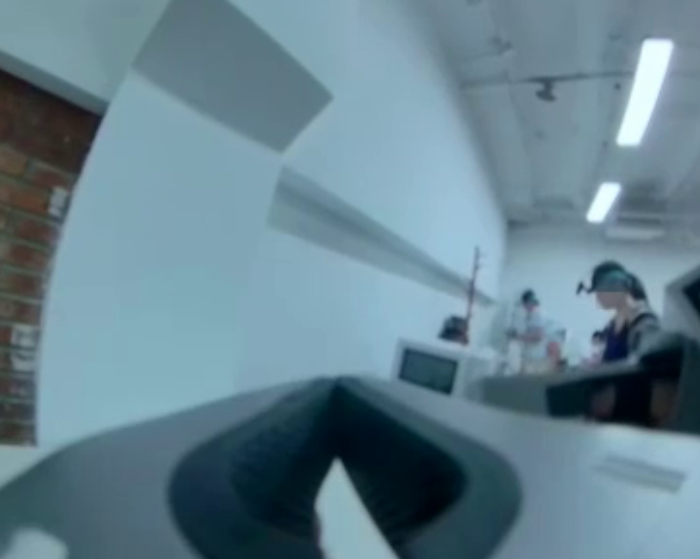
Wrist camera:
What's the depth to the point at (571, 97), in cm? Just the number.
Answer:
212.5
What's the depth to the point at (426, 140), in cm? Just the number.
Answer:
152.9
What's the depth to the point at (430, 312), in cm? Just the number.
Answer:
229.9
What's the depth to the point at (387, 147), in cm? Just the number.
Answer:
116.9
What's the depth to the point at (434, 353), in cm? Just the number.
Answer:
127.4
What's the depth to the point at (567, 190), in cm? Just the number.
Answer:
379.6
